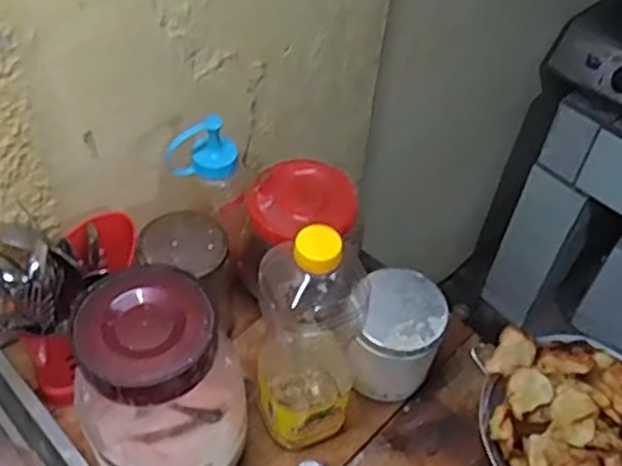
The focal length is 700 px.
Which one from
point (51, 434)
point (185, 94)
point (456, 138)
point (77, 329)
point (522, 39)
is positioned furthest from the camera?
point (456, 138)

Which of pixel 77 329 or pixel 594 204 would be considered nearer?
pixel 77 329

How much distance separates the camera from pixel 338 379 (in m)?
0.658

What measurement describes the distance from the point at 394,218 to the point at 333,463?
1017 millimetres

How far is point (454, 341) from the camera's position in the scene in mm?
721

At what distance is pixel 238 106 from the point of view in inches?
30.31

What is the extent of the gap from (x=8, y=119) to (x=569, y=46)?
100.3 cm

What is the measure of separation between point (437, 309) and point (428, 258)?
3.328ft

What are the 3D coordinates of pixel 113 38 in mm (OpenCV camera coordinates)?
(-170, -167, 605)

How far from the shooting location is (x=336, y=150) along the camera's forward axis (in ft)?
3.183

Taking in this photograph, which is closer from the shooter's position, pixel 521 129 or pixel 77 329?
pixel 77 329

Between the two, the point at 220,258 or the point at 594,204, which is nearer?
the point at 220,258

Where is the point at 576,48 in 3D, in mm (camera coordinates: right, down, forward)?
(464, -323, 1240)

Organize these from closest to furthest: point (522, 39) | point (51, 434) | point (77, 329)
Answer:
point (77, 329), point (51, 434), point (522, 39)

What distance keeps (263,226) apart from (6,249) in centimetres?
23.1

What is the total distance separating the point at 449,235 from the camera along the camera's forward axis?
1584 mm

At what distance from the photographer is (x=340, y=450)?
0.643 meters

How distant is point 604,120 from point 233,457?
967 millimetres

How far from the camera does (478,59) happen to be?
132.5 cm

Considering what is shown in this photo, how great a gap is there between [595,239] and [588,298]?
24.3 cm

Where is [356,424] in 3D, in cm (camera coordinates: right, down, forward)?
(4.3, 18.0, 65.8)

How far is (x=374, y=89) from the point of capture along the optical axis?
3.079 ft

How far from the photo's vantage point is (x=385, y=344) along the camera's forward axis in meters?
0.610
